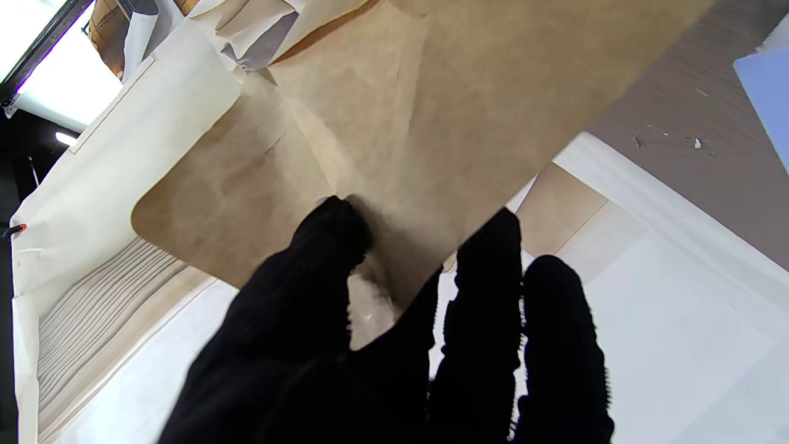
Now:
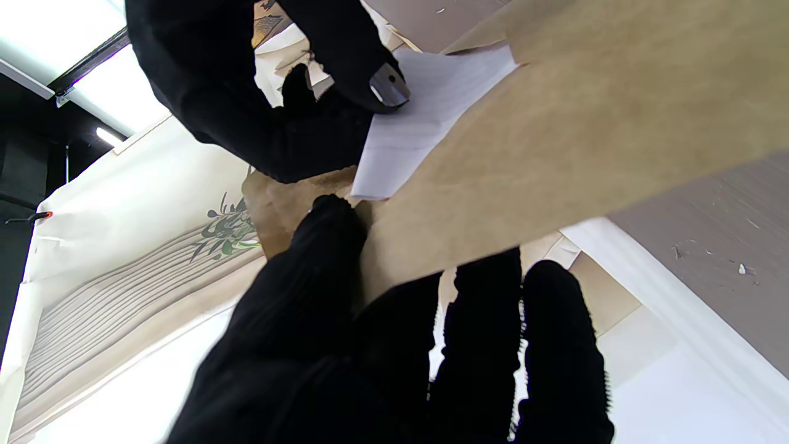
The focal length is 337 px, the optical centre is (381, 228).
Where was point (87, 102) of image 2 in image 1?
[38, 107]
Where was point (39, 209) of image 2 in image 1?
[12, 224]
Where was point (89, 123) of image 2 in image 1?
[45, 129]
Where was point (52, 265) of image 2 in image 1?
[38, 275]
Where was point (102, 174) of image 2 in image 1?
[64, 176]
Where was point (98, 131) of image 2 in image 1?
[58, 135]
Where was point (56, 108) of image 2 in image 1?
[7, 119]
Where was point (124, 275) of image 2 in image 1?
[109, 270]
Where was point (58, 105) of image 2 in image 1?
[7, 116]
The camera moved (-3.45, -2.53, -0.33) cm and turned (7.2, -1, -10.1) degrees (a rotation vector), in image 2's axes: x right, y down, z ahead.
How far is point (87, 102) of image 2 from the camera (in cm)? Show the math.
Same point in image 1: (38, 107)
Lens distortion: too large to triangulate
Estimated depth: about 300.4 cm
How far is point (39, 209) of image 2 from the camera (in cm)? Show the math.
Same point in image 1: (12, 224)
Lens distortion: too large to triangulate
Estimated depth: about 107.6 cm
